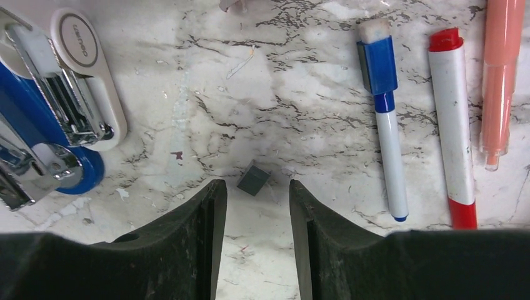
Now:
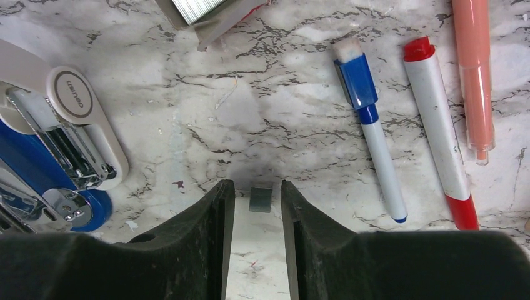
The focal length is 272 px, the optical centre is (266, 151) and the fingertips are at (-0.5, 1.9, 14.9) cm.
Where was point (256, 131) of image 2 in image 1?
[266, 108]
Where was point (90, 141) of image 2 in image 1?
[90, 95]
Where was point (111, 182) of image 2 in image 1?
[106, 144]
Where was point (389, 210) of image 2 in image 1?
[390, 208]
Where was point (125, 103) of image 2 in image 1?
[132, 60]
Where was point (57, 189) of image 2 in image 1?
[48, 144]
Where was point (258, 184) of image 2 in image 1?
[260, 164]
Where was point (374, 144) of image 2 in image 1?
[386, 135]
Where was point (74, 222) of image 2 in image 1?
[62, 181]
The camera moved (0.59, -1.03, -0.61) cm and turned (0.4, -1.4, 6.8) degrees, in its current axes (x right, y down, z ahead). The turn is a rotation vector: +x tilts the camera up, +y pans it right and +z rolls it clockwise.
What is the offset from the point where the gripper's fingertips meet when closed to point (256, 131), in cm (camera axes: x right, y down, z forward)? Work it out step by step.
Same point in image 1: (266, 108)
Lens distortion: small
With the camera's turn undone = (266, 108) rotated by (-0.4, 1.4, -6.8) degrees = (268, 110)
Parallax in y = 110 − 131 = -21 px
Pixels from centre = 110 − 151 = -41 px
Depth = (focal length × move down − pixels from centre × move ahead) / parallax = (272 × (-1.03) − (-41) × (-0.61)) / (-21) = (-280.16 − 25.01) / (-21) = -305.17 / (-21) = 14.5 cm
Right of the camera = (x − centre x) × depth / focal length = (256 − 266) × 14.5 / 272 = -0.5 cm
Down from the camera = (y − centre y) × depth / focal length = (131 − 151) × 14.5 / 272 = -1.1 cm
From the fingertips = (right, down, depth) − fingertips = (-0.5, -1.1, 14.5) − (-0.5, 1.9, 14.9) = (0.0, -3.0, -0.4) cm
Is that point where the fingertips would close? no
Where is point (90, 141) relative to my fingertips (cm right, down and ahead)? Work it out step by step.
Same point in image 1: (90, 95)
Lens distortion: small
With the camera's turn undone = (90, 95) rotated by (-0.4, 1.4, -6.8) degrees = (94, 118)
Parallax in y = 118 − 141 = -23 px
Pixels from centre = 118 − 151 = -33 px
Depth = (focal length × move down − pixels from centre × move ahead) / parallax = (272 × (-1.03) − (-33) × (-0.61)) / (-23) = (-280.16 − 20.13) / (-23) = -300.29 / (-23) = 13.1 cm
Right of the camera = (x − centre x) × depth / focal length = (90 − 266) × 13.1 / 272 = -8.5 cm
Down from the camera = (y − centre y) × depth / focal length = (141 − 151) × 13.1 / 272 = -0.5 cm
From the fingertips = (right, down, depth) − fingertips = (-8.5, -0.5, 13.1) − (-0.5, 1.9, 14.9) = (-8.0, -2.4, -1.8) cm
Is that point where the fingertips would close? no
